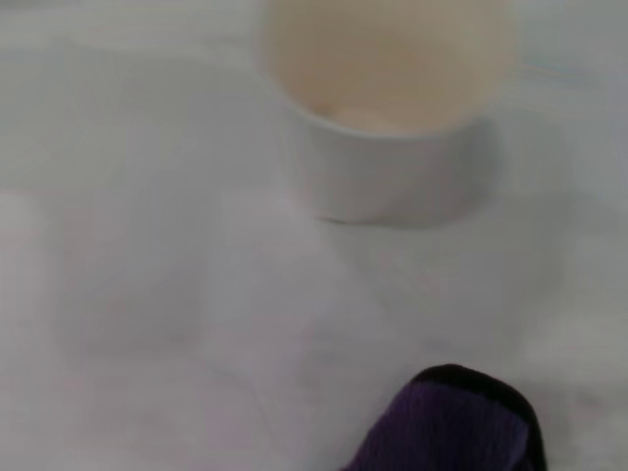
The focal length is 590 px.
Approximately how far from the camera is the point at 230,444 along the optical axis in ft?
0.83

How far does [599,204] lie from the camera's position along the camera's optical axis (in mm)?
289

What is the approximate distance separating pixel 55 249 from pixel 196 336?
3.20 inches

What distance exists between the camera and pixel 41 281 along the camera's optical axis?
0.28 meters

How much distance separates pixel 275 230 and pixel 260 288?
30 mm

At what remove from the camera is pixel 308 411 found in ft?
0.85

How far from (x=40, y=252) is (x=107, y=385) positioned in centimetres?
7.3

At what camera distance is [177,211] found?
0.959 feet

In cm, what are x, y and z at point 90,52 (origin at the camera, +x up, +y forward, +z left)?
(9.8, 32.0, 12.3)

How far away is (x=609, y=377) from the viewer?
0.26 m

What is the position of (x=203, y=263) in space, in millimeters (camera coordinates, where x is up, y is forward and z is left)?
(-13, 283, 56)

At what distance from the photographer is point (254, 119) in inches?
12.20

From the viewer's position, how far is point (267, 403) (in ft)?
0.85

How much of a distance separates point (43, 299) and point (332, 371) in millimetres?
137

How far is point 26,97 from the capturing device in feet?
1.02

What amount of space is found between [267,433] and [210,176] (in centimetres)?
12.7

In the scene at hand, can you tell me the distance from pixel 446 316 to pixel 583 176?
10.2 cm

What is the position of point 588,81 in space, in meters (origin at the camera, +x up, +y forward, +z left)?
(0.084, 0.326, -0.145)
